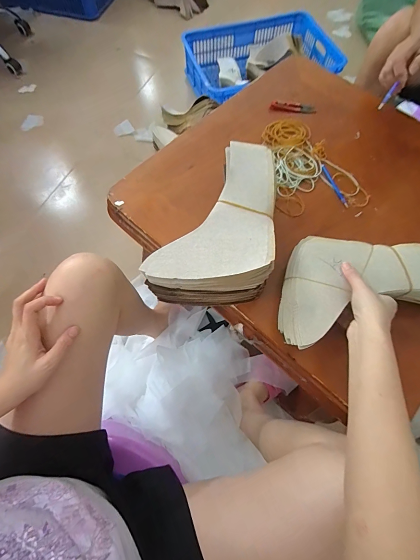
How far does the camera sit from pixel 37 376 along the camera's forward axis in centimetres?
35.5

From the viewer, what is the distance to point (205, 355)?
66.3 cm

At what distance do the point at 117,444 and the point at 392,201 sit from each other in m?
0.710

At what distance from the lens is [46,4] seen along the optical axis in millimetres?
1546

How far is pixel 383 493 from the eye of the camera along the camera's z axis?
25.0 cm

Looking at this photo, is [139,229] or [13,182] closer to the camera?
[139,229]

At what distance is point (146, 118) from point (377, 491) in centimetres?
163.1

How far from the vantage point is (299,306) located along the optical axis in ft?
1.338

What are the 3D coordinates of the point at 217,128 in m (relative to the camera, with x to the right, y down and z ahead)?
(0.015, -0.309, 0.600)

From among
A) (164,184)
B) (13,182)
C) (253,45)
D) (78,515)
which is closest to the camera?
(78,515)

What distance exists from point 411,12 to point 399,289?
66.0cm

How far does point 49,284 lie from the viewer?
393 millimetres

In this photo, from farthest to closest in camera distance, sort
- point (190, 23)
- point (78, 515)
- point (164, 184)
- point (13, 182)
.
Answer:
point (190, 23), point (13, 182), point (164, 184), point (78, 515)

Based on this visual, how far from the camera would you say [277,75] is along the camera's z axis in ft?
2.260

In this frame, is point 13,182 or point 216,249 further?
point 13,182

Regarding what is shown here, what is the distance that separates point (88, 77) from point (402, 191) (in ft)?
4.972

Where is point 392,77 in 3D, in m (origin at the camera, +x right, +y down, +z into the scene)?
(0.328, -0.364, 0.528)

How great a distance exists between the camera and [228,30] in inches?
50.08

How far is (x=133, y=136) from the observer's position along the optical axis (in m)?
1.175

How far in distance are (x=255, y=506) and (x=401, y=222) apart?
0.516m

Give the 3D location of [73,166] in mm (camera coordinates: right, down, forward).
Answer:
(-534, -442, 1151)

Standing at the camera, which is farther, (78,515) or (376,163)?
(376,163)

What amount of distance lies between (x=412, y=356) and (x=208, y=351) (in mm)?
387
